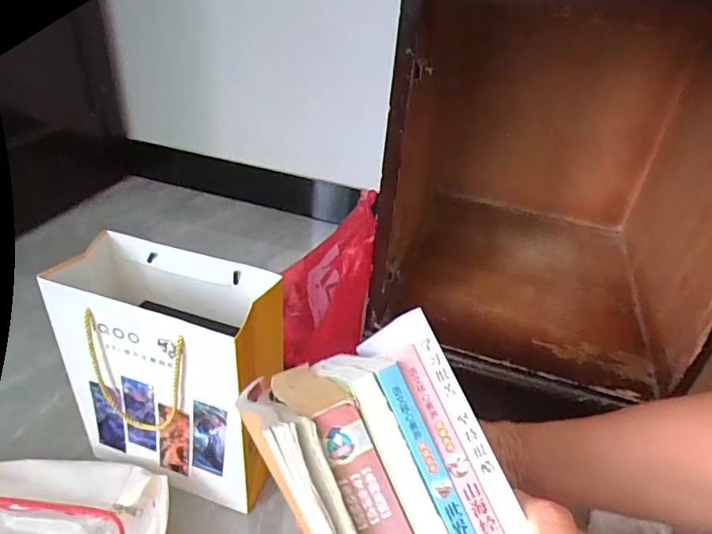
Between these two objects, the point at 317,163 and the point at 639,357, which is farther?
the point at 317,163

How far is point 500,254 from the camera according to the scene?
83.2 cm

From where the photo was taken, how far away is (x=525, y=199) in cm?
97.8

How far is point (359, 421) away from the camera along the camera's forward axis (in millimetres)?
224

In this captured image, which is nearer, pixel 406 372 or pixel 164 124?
pixel 406 372

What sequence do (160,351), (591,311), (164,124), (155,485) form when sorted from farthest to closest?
(164,124), (591,311), (155,485), (160,351)

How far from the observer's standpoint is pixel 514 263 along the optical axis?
2.697 ft

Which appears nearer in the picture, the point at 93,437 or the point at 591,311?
the point at 93,437

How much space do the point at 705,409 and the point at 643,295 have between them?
17.94 inches

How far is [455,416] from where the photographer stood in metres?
0.23

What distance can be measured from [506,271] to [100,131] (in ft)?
3.05

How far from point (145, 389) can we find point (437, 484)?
0.39m

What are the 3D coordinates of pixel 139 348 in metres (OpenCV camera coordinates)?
(-0.208, 0.078, 0.487)

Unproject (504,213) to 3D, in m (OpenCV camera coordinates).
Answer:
(0.280, -0.102, 0.957)

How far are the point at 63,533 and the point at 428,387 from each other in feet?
1.47

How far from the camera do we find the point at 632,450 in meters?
0.34

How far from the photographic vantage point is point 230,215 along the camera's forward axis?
3.823ft

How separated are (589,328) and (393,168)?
0.38 meters

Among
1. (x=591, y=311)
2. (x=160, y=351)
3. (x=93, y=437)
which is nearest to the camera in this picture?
(x=160, y=351)

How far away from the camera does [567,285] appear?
31.17 inches

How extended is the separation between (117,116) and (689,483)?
1216 mm

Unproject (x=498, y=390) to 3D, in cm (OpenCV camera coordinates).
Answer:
(17.8, 15.4, 63.2)

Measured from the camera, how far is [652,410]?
34.7 centimetres
